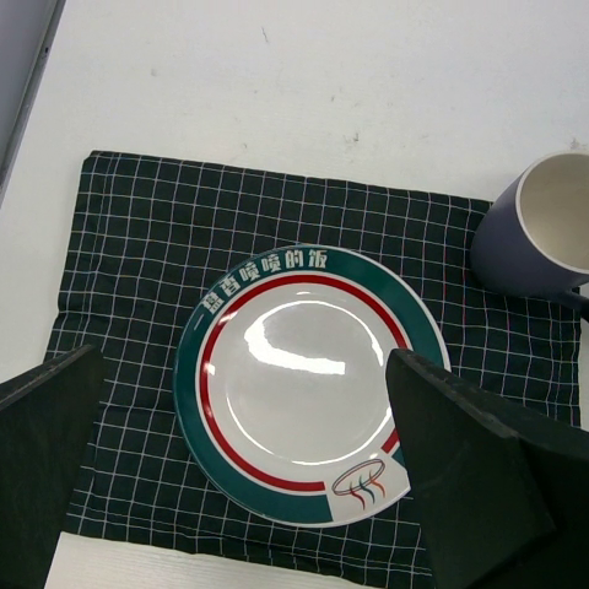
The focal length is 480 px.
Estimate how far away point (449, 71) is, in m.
0.420
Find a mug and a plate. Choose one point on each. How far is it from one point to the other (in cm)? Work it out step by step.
Mug: pixel (568, 226), depth ≈ 32.4 cm
Plate: pixel (285, 416), depth ≈ 34.9 cm
Gap across the image ≈ 23.5 cm
Depth gap = 34.9 − 32.4 = 2.5 cm
Straight-line distance = √(gap across the image² + depth gap²) = √(23.5² + 2.5²) = 23.6 cm
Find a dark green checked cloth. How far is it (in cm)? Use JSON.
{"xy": [162, 226], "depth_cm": 38.1}
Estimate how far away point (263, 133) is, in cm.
40.7
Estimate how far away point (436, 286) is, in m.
0.369
